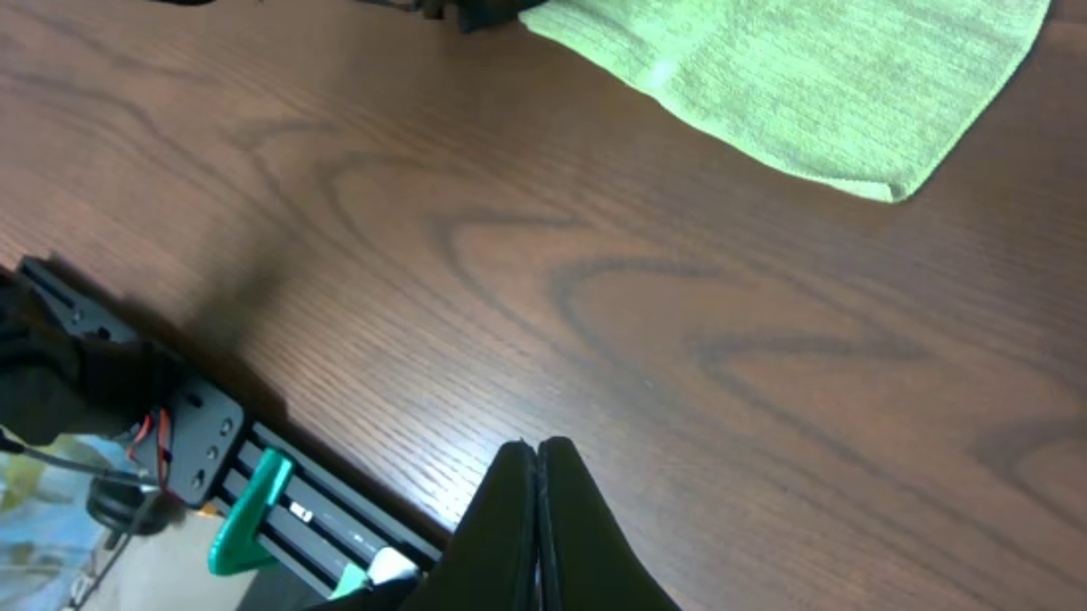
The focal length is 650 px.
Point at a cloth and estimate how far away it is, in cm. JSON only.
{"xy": [818, 18], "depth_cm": 39.0}
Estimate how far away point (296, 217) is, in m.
0.485
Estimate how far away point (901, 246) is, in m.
0.340
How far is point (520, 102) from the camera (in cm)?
44.7
